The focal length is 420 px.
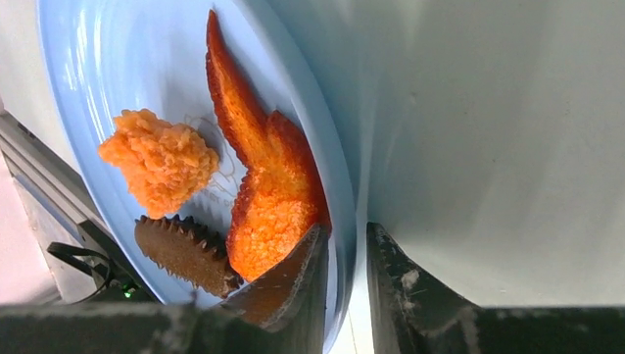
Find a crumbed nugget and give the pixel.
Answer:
[161, 157]

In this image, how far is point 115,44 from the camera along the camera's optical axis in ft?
0.68

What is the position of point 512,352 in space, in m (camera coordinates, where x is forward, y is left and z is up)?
(0.031, -0.015, -0.014)

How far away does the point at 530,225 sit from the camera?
107mm

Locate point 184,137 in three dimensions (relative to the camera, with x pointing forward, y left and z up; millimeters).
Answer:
(172, 50, 15)

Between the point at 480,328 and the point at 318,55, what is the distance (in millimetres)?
116

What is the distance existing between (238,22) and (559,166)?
4.35 inches

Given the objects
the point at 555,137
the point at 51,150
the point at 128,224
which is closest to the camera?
the point at 555,137

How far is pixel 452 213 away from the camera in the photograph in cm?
12.3

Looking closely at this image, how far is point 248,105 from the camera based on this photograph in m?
0.15

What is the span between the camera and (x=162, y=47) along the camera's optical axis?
18.9cm

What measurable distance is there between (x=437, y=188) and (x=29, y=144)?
458 millimetres

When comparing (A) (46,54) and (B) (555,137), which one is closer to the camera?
(B) (555,137)

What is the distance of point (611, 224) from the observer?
0.09 meters

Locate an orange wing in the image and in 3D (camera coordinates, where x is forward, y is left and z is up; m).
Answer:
[268,182], at (0.147, 0.015, -0.002)

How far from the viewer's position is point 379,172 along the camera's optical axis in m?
0.14

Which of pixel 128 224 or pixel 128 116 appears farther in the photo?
pixel 128 224

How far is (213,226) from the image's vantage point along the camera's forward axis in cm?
21.6
